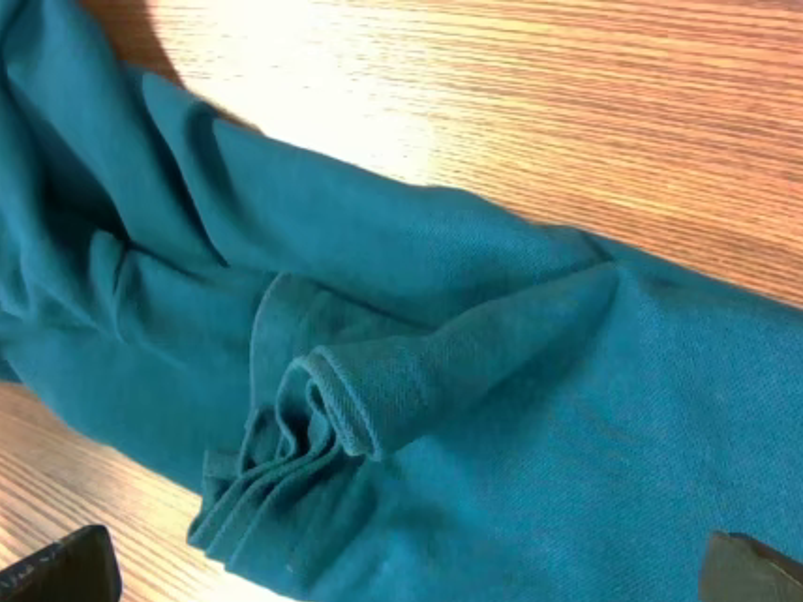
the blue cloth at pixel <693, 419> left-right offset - 9.0 centimeters to the right.
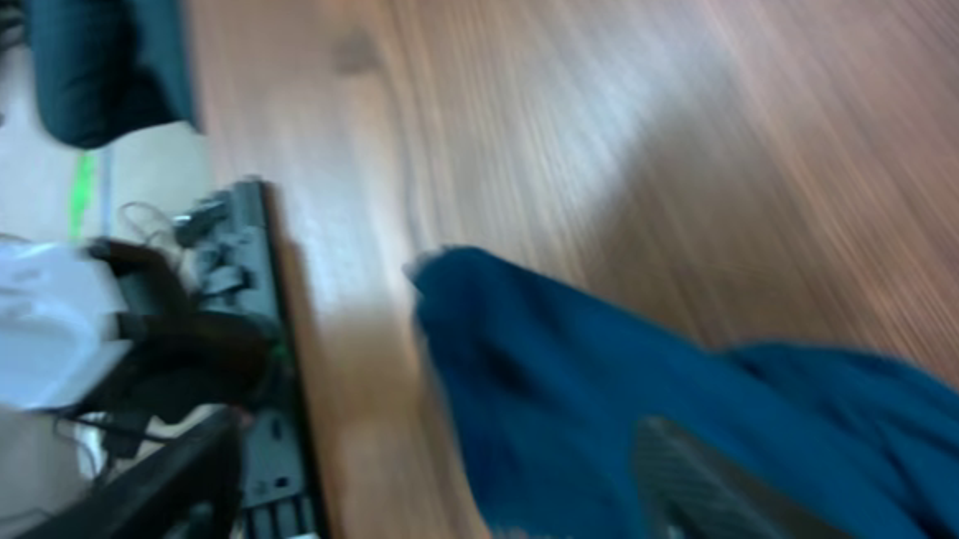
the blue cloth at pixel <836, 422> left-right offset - 20.1 centimeters to the right.
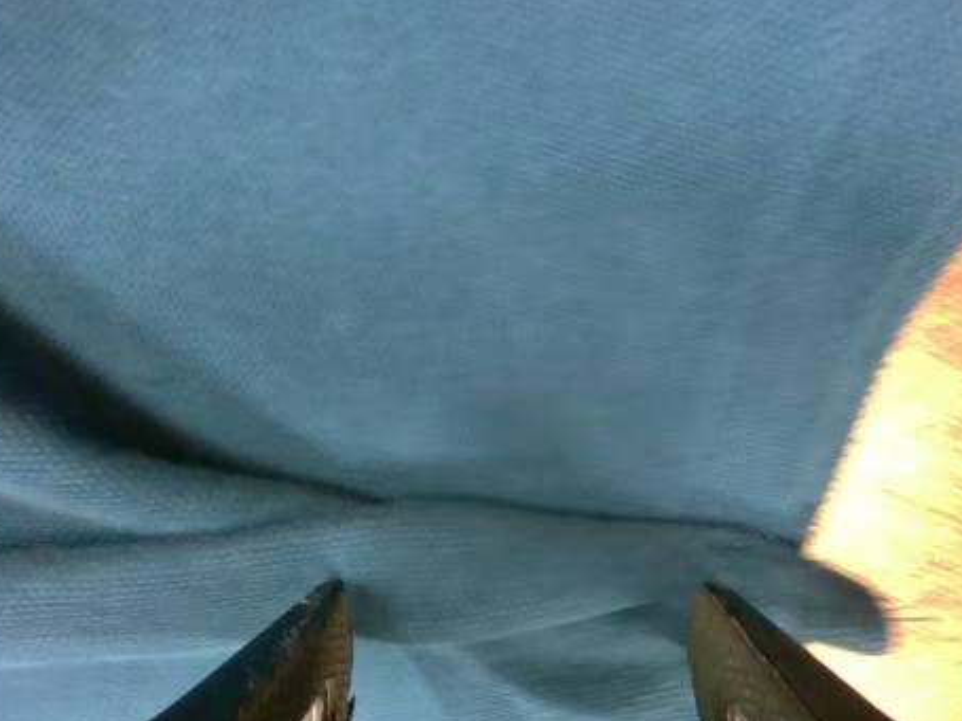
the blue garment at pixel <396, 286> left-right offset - 2.0 centimeters to the left.
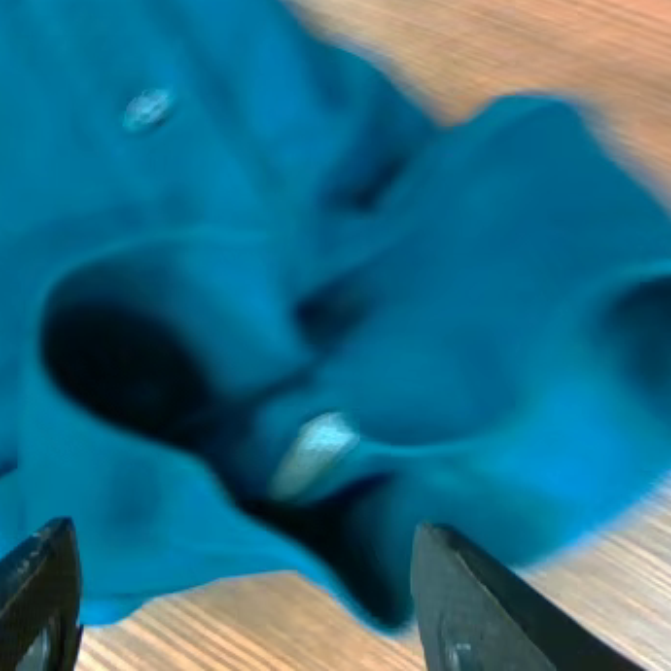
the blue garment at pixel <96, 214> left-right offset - 5.5 centimeters to the left.
